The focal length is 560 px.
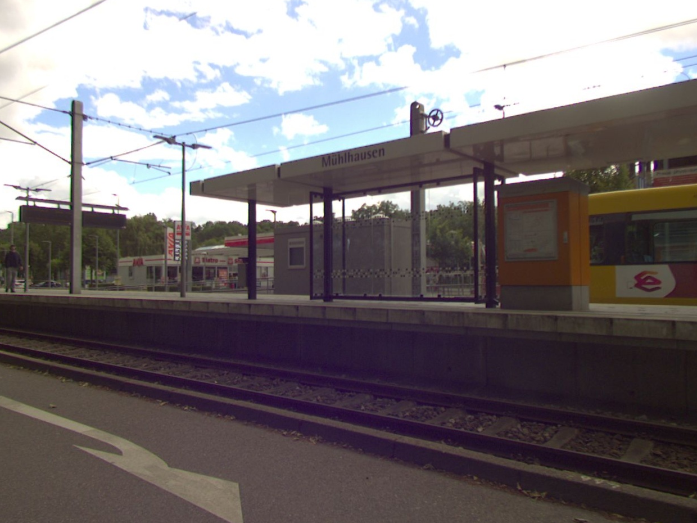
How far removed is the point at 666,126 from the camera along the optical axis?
7.59 m

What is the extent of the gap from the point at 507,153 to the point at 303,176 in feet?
12.1

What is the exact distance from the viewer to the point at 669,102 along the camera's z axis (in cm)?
678

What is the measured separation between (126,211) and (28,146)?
12.8 feet

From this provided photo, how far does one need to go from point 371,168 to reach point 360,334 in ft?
9.20

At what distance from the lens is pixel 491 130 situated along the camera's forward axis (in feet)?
26.5

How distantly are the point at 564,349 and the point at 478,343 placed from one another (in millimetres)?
1159

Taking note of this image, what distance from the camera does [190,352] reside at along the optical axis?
469 inches

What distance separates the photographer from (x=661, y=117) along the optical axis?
7087 mm

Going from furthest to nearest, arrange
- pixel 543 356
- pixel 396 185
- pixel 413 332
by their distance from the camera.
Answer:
pixel 396 185 > pixel 413 332 > pixel 543 356

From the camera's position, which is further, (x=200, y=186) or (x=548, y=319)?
(x=200, y=186)

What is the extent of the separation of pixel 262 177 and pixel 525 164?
485 cm

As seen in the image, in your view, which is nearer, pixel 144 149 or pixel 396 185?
pixel 396 185

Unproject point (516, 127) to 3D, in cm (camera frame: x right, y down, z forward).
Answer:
(229, -179, 787)

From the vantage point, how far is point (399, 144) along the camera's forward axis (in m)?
9.03

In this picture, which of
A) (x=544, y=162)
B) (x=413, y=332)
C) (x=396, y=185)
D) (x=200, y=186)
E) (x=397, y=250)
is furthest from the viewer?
(x=397, y=250)

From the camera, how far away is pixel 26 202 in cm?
1779

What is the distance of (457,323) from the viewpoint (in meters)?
7.61

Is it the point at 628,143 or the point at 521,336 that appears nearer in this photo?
the point at 521,336

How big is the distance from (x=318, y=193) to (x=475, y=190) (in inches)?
144

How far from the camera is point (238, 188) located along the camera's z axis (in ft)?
37.9

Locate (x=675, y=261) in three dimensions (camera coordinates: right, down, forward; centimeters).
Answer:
(699, 0, 1259)

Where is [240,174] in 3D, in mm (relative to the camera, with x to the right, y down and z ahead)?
(-2238, -1748, 11372)
